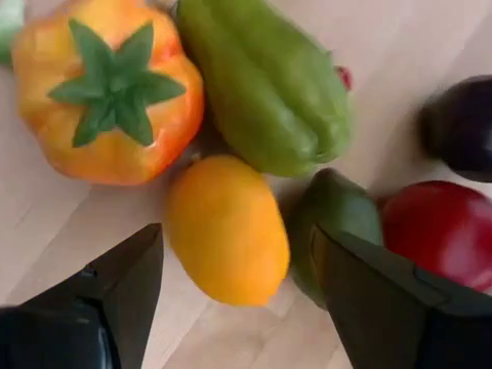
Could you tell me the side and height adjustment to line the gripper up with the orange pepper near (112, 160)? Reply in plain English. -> Translate 4.5 centimeters left and 1.9 centimeters up.
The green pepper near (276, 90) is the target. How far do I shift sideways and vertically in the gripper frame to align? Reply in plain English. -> It's 1.9 centimeters right and 4.4 centimeters up.
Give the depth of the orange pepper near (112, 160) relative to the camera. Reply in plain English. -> Around 13.1 centimeters.
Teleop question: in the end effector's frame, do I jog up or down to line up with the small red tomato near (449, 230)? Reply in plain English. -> It's down.
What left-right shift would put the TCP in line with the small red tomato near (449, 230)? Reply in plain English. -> That's 12.3 centimeters right.
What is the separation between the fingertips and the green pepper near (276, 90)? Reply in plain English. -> 6.5 centimeters.
